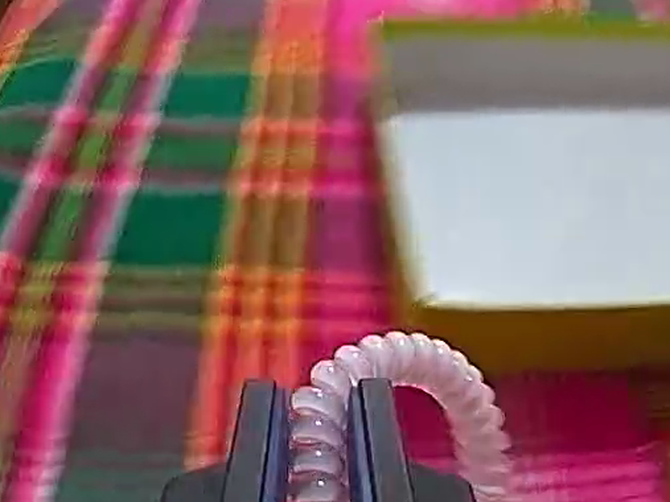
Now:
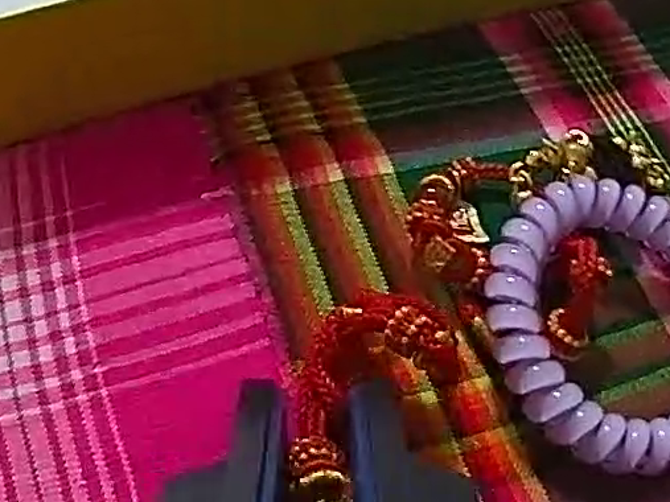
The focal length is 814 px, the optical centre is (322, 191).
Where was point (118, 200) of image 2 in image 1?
[576, 438]
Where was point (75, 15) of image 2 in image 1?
[591, 312]
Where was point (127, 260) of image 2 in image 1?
[581, 483]
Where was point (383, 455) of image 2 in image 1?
on the gripper
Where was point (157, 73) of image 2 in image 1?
[616, 354]
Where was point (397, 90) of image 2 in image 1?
out of view
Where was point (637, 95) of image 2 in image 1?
out of view
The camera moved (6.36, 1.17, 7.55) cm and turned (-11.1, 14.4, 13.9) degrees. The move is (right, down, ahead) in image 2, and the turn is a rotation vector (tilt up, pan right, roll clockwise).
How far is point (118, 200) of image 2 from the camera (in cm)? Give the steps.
Match in image 1: (576, 438)
Lens distortion: too large to triangulate
Depth by eye ≈ 15.4 cm
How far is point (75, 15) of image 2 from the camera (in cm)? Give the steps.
Match in image 1: (591, 312)
Lens distortion: too large to triangulate
Depth by eye ≈ 14.2 cm
